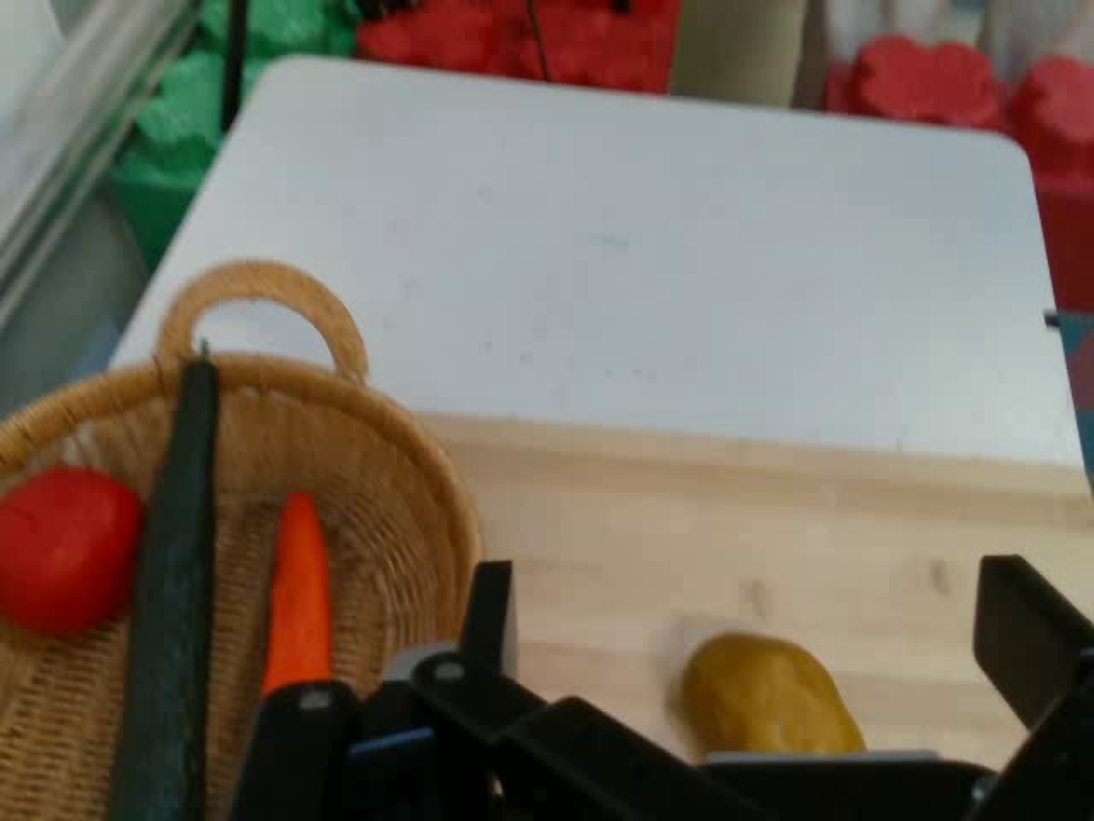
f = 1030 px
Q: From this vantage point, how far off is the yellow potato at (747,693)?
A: It's about 45.5 centimeters away.
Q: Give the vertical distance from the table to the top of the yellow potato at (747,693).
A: It reaches 5.1 centimeters.
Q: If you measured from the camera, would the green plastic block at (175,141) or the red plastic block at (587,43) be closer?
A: The green plastic block.
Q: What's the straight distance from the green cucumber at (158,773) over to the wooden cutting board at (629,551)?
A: Approximately 24.9 centimeters.
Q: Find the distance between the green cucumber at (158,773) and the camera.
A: The green cucumber at (158,773) sits about 42.8 centimeters away.
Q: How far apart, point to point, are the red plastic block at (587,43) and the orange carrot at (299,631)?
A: I get 85.8 centimeters.
